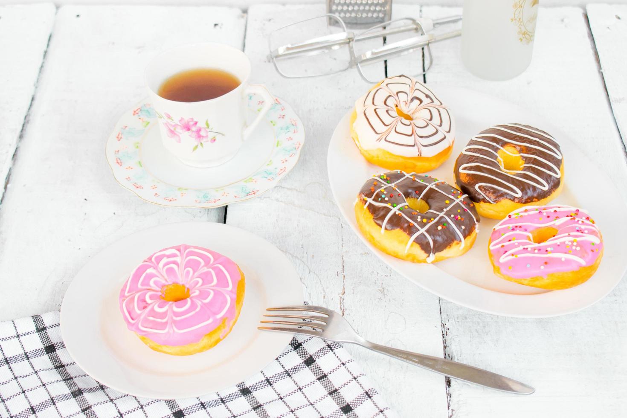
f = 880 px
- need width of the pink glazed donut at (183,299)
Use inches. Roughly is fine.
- About 3in.
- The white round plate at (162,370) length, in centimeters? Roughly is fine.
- I'd say 16cm.
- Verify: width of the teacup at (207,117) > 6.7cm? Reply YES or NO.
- YES.
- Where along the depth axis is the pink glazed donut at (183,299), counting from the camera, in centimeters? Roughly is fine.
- 58cm or so.
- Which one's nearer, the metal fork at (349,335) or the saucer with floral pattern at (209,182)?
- It looks like the metal fork is nearer.
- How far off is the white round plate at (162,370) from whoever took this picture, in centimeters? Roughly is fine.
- Roughly 57cm from the viewpoint.
